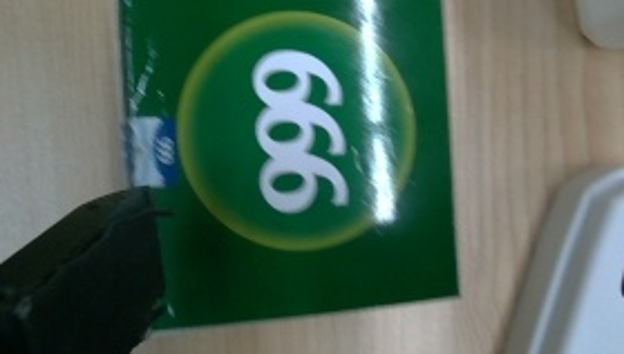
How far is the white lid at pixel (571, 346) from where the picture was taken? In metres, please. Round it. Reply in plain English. Depth: 0.17 m.
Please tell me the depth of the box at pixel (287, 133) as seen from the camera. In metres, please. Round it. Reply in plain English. Around 0.11 m.
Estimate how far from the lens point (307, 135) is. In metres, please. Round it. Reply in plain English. About 0.11 m from the camera.
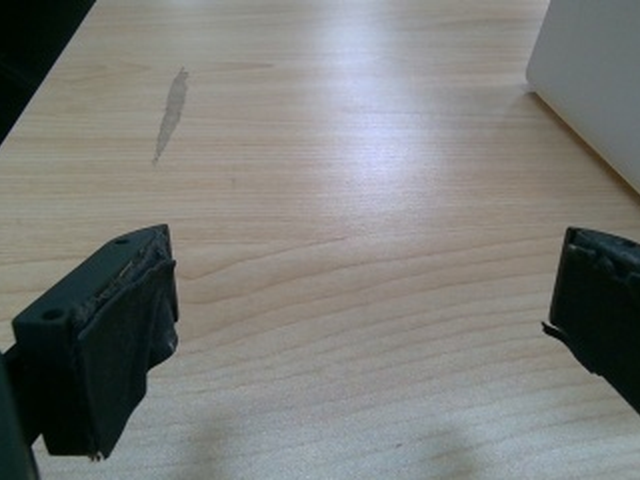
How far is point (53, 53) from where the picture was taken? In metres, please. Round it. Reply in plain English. Depth: 1.05 m.
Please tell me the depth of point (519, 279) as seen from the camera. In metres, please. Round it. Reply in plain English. Around 0.16 m.
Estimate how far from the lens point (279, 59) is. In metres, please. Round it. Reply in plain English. About 0.27 m from the camera.
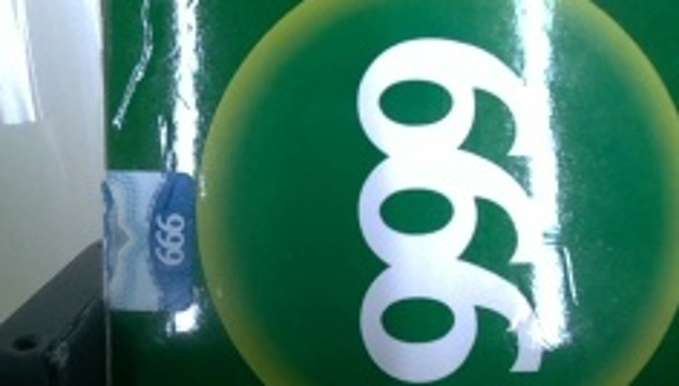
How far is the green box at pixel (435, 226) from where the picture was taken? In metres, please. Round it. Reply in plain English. Depth: 0.07 m.
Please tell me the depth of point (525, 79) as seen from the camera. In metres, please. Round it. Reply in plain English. Around 0.07 m.
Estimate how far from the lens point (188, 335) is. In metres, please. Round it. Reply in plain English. About 0.07 m from the camera.
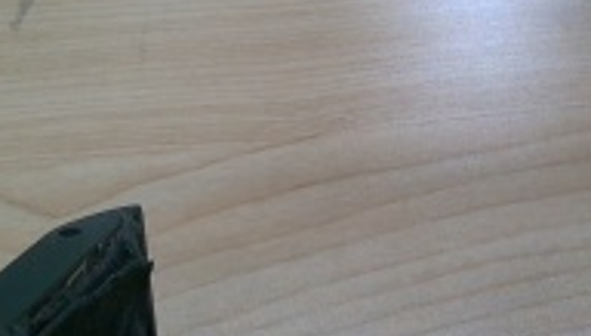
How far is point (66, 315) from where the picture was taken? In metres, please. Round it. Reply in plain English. Depth: 0.07 m.
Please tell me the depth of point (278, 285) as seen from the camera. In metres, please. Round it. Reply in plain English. Around 0.13 m.
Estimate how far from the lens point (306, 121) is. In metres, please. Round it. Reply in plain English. About 0.16 m from the camera.
